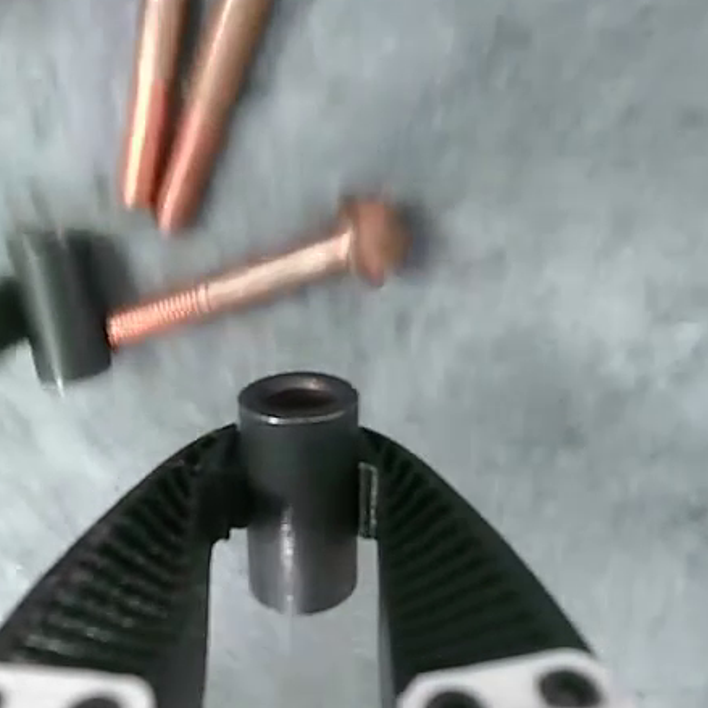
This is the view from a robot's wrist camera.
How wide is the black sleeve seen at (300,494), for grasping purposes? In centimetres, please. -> 1.8 cm
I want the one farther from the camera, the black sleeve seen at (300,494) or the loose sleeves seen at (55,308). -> The loose sleeves
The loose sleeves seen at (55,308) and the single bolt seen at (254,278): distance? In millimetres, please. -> 44 mm
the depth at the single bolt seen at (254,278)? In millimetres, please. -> 157 mm
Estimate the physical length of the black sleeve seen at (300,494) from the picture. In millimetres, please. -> 43 mm
